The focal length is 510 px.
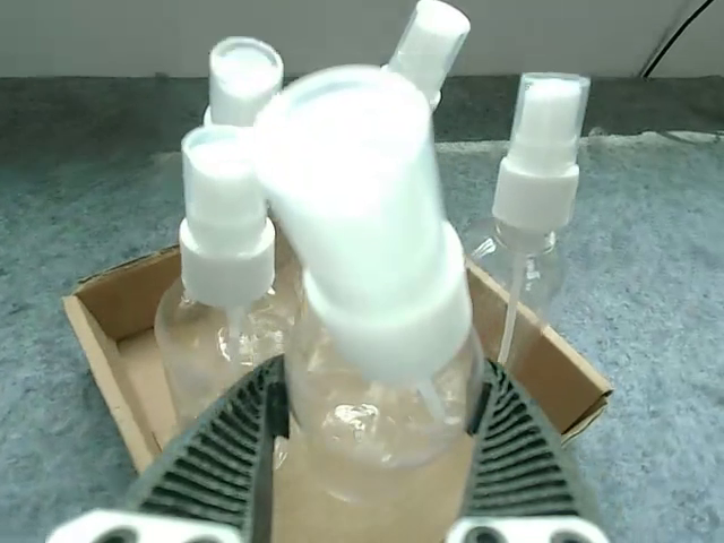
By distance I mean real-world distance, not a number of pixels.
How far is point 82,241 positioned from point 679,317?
0.324m

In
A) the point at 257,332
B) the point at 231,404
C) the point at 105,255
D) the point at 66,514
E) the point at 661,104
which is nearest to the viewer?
the point at 231,404

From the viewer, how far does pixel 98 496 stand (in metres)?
0.190

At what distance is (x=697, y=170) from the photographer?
37.8cm

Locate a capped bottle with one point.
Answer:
(375,283)

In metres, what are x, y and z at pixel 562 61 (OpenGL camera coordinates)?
(0.161, 0.180, -0.440)

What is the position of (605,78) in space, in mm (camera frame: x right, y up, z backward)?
(206, 173, -458)

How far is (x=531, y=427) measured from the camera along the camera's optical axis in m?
0.098

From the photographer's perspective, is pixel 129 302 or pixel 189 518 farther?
pixel 129 302

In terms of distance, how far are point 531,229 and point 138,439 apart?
5.48 inches

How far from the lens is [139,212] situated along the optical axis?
0.948 ft

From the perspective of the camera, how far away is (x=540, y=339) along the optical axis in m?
0.212

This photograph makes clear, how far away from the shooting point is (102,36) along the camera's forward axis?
0.353 m

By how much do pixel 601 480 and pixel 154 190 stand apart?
27.6 cm

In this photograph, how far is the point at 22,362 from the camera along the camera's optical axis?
0.728 ft

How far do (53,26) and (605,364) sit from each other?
402 mm

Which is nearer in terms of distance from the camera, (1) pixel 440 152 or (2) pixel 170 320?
(2) pixel 170 320

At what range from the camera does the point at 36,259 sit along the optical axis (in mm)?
260
